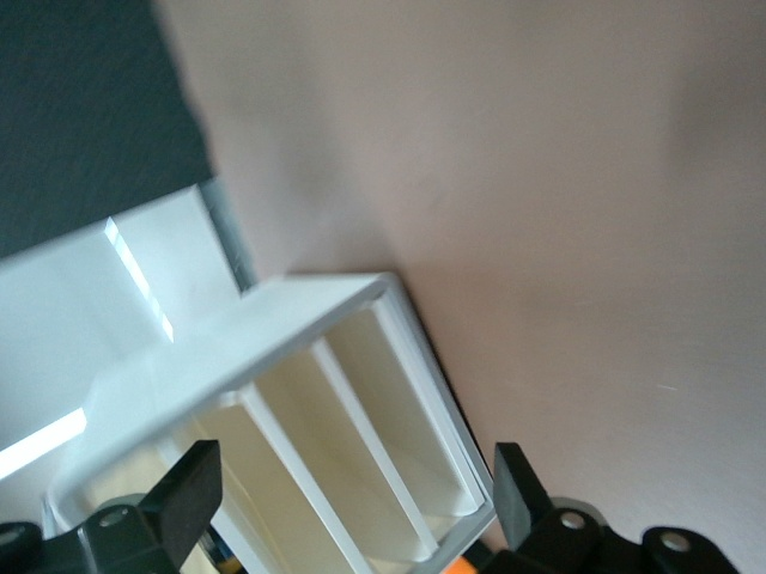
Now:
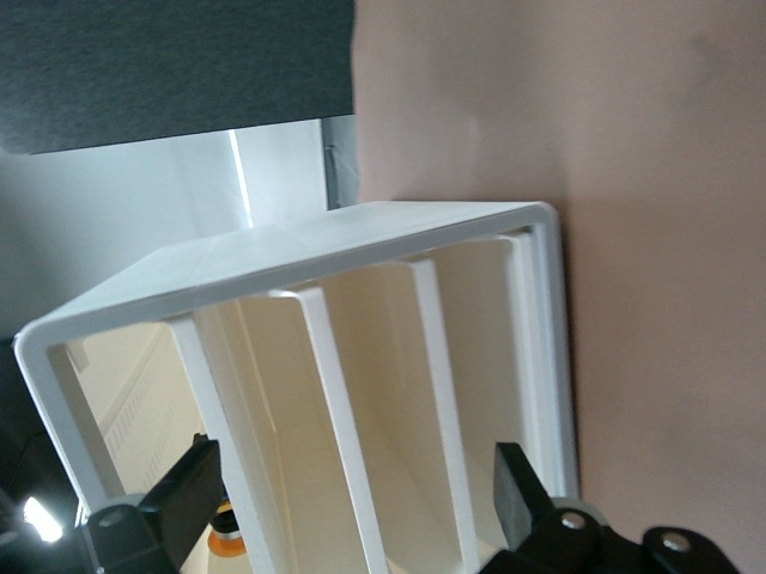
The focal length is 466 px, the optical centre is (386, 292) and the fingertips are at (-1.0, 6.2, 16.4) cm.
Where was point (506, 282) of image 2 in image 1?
[383, 335]
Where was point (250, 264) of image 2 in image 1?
[197, 386]
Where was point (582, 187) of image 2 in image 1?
[405, 256]
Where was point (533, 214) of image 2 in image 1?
[381, 283]
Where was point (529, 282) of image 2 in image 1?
[397, 328]
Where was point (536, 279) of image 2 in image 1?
[400, 324]
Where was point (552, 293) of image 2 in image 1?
[414, 330]
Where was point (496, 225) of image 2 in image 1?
[359, 298]
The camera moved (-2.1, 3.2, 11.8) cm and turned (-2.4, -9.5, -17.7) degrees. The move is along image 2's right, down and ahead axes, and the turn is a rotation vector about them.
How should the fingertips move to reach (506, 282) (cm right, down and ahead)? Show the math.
Match in image 1: (383, 335)
Lens distortion: small
Corrected for the turn = (383, 335) rotated by (2.4, 9.5, 17.7) degrees = (449, 325)
Disparity in x = 449 - 506 = -57 px
Pixels from centre = 449 - 386 = 63 px
Depth = (focal length * move right - pixels from centre * move ahead) / disparity = (466 * (-2.1) - 63 * 11.8) / (-57) = (-978.6 - 743.4) / (-57) = -1722 / (-57) = 30.2 cm
Right of the camera = (x - centre x) * depth / focal length = (506 - 386) * 30.2 / 466 = 7.8 cm
Down from the camera = (y - centre y) * depth / focal length = (282 - 292) * 30.2 / 466 = -0.6 cm
Offset = (right, down, depth) - fingertips = (7.8, -0.6, 30.2) - (-1.0, 6.2, 16.4) = (8.8, -6.8, 13.8) cm
Would the fingertips close on that exact spot? no
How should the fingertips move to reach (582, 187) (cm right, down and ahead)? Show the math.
Match in image 1: (405, 256)
Lens distortion: small
Corrected for the turn = (405, 256) rotated by (2.4, 9.5, 17.7) degrees = (496, 255)
Disparity in x = 496 - 582 = -86 px
Pixels from centre = 496 - 386 = 110 px
Depth = (focal length * move right - pixels from centre * move ahead) / disparity = (466 * (-2.1) - 110 * 11.8) / (-86) = (-978.6 - 1298) / (-86) = -2276.6 / (-86) = 26.5 cm
Right of the camera = (x - centre x) * depth / focal length = (582 - 386) * 26.5 / 466 = 11.1 cm
Down from the camera = (y - centre y) * depth / focal length = (187 - 292) * 26.5 / 466 = -6.0 cm
Offset = (right, down, depth) - fingertips = (11.1, -6.0, 26.5) - (-1.0, 6.2, 16.4) = (12.1, -12.2, 10.1) cm
Would the fingertips close on that exact spot? no
